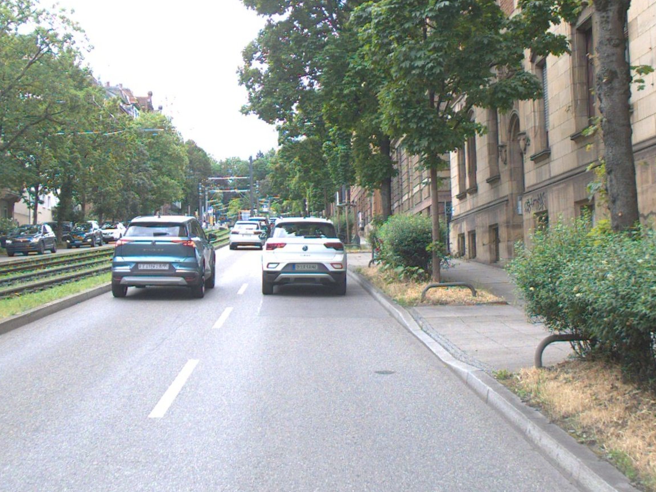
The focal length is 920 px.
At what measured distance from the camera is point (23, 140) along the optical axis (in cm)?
5476

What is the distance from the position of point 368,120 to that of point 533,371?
46.1 ft

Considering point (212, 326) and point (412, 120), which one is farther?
point (412, 120)

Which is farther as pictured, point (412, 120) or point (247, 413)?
point (412, 120)

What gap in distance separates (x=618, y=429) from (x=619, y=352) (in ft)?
3.60

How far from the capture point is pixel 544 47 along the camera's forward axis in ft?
52.5

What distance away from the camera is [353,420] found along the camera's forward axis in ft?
24.0

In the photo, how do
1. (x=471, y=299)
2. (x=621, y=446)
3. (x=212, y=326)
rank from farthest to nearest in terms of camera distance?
(x=471, y=299), (x=212, y=326), (x=621, y=446)

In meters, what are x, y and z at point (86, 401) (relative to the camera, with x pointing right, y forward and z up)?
(-2.08, 7.94, -1.28)

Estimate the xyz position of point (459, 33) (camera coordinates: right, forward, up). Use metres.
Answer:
(2.30, 15.91, 3.53)

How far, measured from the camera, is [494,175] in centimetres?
2507

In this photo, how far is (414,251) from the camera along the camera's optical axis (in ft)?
55.7

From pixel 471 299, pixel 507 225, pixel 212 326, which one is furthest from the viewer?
pixel 507 225

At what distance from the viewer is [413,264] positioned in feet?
57.0

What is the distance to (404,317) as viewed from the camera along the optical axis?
14.1 metres

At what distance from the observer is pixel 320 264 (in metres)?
18.1

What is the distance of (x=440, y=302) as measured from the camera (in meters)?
14.8

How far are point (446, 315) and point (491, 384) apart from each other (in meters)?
5.80

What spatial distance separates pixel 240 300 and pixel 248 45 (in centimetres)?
875

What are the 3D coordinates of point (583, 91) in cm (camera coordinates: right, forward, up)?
(484, 1740, 279)

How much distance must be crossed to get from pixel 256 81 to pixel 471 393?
57.8 feet

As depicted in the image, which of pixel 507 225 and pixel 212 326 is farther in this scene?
pixel 507 225

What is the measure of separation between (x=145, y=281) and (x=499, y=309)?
6.49m
